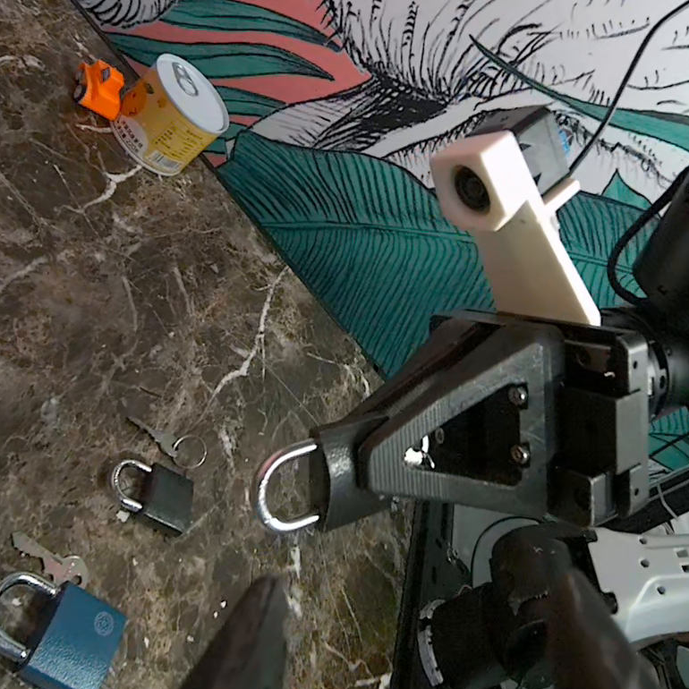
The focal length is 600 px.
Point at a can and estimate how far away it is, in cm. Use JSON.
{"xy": [174, 116], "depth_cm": 48.9}
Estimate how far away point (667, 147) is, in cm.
61.9
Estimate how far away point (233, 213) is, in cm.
59.1
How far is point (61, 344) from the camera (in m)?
0.361
